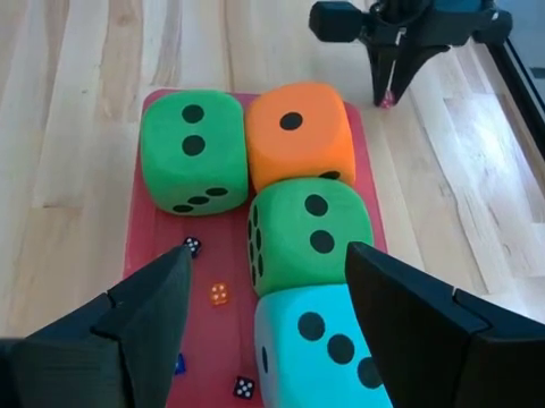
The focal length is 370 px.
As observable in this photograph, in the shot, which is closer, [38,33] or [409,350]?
[409,350]

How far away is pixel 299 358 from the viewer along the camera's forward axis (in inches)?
8.58

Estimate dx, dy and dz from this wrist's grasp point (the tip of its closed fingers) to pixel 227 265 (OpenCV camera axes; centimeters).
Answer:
(-4.0, 3.5, 20.6)

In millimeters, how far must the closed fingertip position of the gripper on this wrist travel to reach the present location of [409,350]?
43

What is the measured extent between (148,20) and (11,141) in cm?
21.1

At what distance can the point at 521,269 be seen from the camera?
1.222 ft

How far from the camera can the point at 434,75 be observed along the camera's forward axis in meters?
0.472

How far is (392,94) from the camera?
421 mm

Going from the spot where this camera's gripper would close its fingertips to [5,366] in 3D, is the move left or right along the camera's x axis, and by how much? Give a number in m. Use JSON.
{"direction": "left", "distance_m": 0.027}

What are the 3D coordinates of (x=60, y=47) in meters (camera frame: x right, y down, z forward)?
(-0.233, -0.173, 0.385)

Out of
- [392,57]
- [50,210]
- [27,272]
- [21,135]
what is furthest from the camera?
[392,57]

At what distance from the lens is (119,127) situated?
1.164 feet

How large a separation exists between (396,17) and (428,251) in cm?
21.9

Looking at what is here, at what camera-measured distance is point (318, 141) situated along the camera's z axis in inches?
10.80

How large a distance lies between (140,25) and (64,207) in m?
0.242

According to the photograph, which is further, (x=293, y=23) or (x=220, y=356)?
(x=293, y=23)

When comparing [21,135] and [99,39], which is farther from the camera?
[99,39]

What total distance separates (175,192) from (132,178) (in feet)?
0.289

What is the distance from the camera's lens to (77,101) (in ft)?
1.176

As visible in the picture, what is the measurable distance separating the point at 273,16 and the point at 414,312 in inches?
18.56

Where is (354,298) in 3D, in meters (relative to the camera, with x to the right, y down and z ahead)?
(0.022, 0.026, 0.103)

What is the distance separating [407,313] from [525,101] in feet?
1.631

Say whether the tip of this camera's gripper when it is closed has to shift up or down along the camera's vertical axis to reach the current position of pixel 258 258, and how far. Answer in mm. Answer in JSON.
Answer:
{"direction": "down", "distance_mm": 21}

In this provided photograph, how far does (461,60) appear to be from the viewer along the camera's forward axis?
19.48 inches

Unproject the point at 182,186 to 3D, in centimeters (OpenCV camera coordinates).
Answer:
(-6.6, -1.3, 26.4)

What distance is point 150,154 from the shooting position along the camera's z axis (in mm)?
260

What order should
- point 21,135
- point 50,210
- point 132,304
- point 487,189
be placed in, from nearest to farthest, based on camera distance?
1. point 132,304
2. point 50,210
3. point 21,135
4. point 487,189
